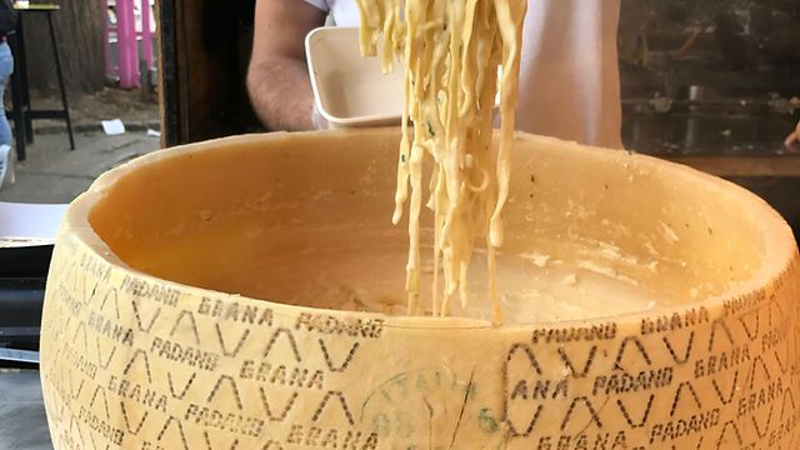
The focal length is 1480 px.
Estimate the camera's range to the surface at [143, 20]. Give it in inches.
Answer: 51.2 inches.
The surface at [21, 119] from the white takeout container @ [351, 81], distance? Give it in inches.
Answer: 15.0 inches.
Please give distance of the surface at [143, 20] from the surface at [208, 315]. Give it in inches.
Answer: 24.9 inches.
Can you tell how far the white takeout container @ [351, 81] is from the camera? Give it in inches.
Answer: 43.1 inches.
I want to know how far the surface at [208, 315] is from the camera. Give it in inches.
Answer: 28.6 inches.
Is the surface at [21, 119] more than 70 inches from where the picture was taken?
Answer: No.
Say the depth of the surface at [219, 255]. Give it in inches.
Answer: 38.0 inches.
